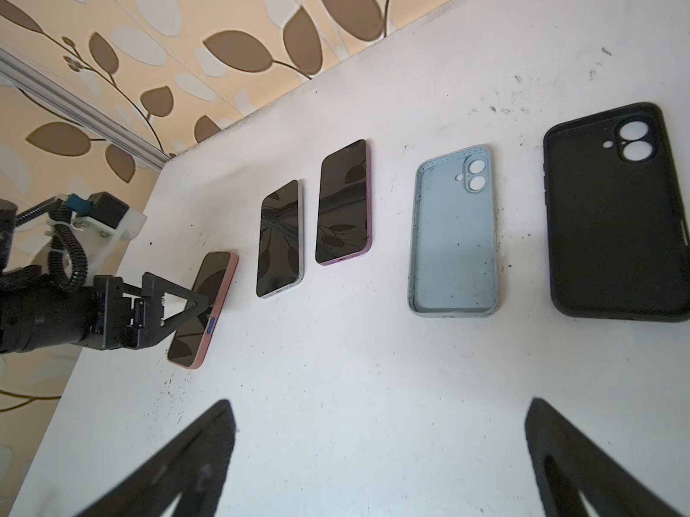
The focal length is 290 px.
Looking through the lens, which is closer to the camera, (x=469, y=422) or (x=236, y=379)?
(x=469, y=422)

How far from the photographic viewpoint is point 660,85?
0.191 m

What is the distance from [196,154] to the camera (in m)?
0.703

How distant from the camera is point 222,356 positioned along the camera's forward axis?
0.378 metres

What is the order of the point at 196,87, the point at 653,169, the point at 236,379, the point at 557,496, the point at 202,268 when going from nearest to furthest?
the point at 557,496, the point at 653,169, the point at 236,379, the point at 202,268, the point at 196,87

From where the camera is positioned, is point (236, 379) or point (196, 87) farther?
point (196, 87)

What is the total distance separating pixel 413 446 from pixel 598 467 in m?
0.176

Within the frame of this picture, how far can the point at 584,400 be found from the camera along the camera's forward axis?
16.1 centimetres

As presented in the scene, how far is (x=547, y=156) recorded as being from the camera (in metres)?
0.221

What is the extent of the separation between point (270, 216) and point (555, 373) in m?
0.360

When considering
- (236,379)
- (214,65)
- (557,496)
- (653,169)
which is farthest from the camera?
(214,65)

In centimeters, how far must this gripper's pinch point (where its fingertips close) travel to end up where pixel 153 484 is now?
5.8

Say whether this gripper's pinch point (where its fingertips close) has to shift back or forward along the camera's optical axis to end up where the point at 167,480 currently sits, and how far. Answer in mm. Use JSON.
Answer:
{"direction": "back", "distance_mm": 18}

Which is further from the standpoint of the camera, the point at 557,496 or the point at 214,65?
the point at 214,65

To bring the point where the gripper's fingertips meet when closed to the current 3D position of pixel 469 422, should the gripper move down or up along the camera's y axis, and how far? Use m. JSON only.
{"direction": "down", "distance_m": 0.058}

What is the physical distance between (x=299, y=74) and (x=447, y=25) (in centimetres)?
29.7

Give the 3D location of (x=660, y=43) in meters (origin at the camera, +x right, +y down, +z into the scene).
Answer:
(0.256, -0.164, 0.201)

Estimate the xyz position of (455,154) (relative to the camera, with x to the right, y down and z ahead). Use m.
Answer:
(0.110, -0.096, 0.271)

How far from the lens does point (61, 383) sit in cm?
66.6

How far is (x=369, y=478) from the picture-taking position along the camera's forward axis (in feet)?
0.729

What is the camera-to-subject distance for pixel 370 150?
1.180 feet

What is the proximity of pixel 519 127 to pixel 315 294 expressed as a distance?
256mm

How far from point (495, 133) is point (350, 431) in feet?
0.935

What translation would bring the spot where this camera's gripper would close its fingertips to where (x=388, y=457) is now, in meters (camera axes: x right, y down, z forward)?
(0.023, 0.092, 0.124)

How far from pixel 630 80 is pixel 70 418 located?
0.849 meters

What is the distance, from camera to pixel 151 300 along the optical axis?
0.317m

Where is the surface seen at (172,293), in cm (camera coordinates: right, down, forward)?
(-18.4, 3.5, 34.3)
